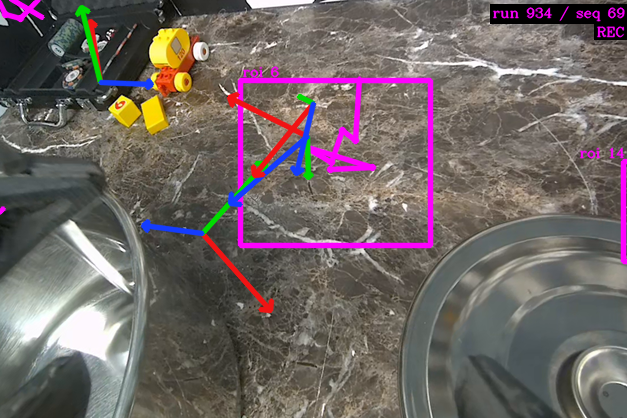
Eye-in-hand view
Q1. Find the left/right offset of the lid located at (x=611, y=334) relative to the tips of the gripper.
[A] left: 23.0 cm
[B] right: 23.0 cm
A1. B

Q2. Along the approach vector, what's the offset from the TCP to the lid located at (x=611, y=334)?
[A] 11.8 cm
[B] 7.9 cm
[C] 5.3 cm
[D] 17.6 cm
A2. A

